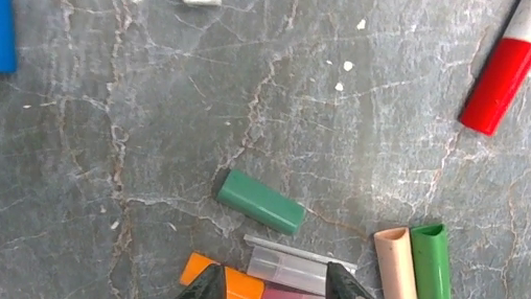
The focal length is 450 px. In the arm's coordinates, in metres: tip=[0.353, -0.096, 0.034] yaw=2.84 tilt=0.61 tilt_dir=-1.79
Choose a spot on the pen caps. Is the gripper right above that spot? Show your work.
Pen caps: at (261, 202)
Spot straight below the gripper: (278, 253)
Error right in the image ≈ -0.005 m
Error up in the image ≈ 0.020 m
Image right, in the arm's axes = (cos(yaw), sin(yaw)) = (cos(2.84), sin(2.84)) = (-0.955, 0.297)
Image up, in the arm's axes = (-sin(yaw), cos(yaw)) = (-0.297, -0.955)
Move = error right × image right + error up × image up = -0.005 × (-0.955, 0.297) + 0.020 × (-0.297, -0.955) = (-0.001, -0.021) m
New position = tip + move = (0.353, -0.096) + (-0.001, -0.021) = (0.352, -0.117) m
Distance to move = √((-0.001)² + (-0.021)²) = 0.021 m
Lined up (within 0.02 m)? 0.021 ≥ 0.02, so no
